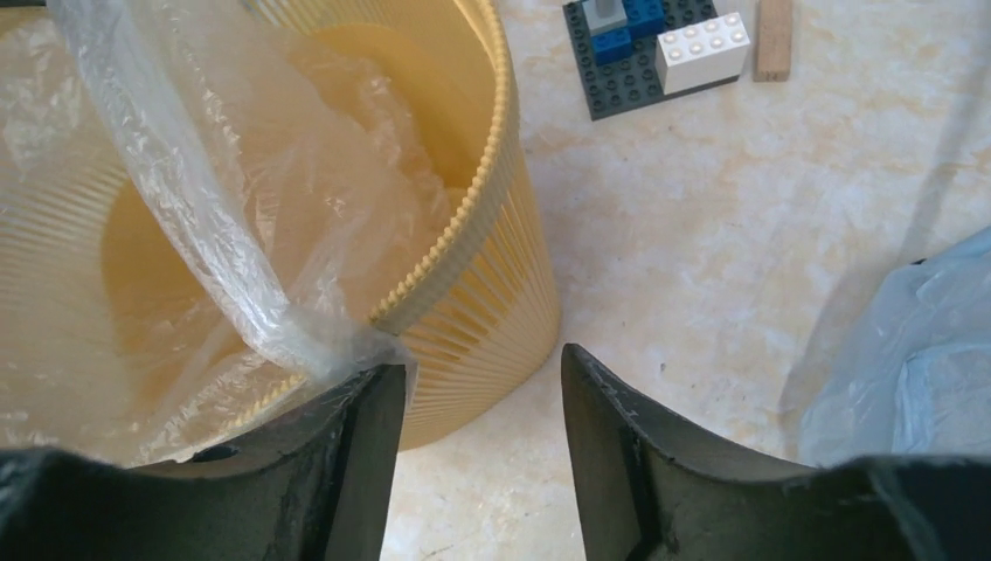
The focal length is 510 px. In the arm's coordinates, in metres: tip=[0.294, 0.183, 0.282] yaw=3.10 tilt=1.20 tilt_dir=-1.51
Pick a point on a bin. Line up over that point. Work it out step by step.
Bin: at (67, 219)
Going straight down, the gripper lands at: (569, 415)
Error right in the picture ≈ -0.232 m
Error up in the picture ≈ 0.083 m
Picture right, in the arm's axes = (cos(yaw), sin(yaw)) = (cos(3.10), sin(3.10)) = (-0.999, 0.042)
Picture up, in the arm's axes = (-sin(yaw), cos(yaw)) = (-0.042, -0.999)
Move = error right × picture right + error up × picture up = -0.232 × (-0.999, 0.042) + 0.083 × (-0.042, -0.999) = (0.228, -0.093) m
Goal = tip + move = (0.294, 0.183) + (0.228, -0.093) = (0.522, 0.090) m
Distance to move = √(0.228² + (-0.093)²) = 0.246 m
Lined up before the move (within 0.02 m)? 0.246 ≥ 0.02, so no
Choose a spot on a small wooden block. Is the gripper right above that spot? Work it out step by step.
Small wooden block: at (773, 70)
Going straight down, the gripper lands at: (569, 415)
Error right in the picture ≈ 0.183 m
Error up in the picture ≈ 0.273 m
Picture right, in the arm's axes = (cos(yaw), sin(yaw)) = (cos(3.10), sin(3.10)) = (-0.999, 0.042)
Picture up, in the arm's axes = (-sin(yaw), cos(yaw)) = (-0.042, -0.999)
Move = error right × picture right + error up × picture up = 0.183 × (-0.999, 0.042) + 0.273 × (-0.042, -0.999) = (-0.194, -0.265) m
Goal = tip + move = (0.294, 0.183) + (-0.194, -0.265) = (0.100, -0.082) m
Distance to move = √((-0.194)² + (-0.265)²) = 0.328 m
Lined up (within 0.02 m)? 0.328 ≥ 0.02, so no
